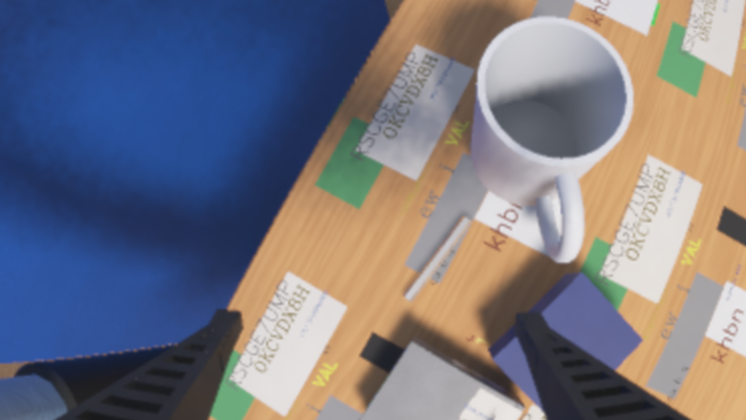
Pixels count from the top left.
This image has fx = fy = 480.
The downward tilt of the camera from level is 77 degrees.
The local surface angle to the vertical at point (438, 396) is 90 degrees.
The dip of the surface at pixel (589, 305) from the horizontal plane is 0 degrees.
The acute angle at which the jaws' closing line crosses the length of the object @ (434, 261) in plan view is 53 degrees.
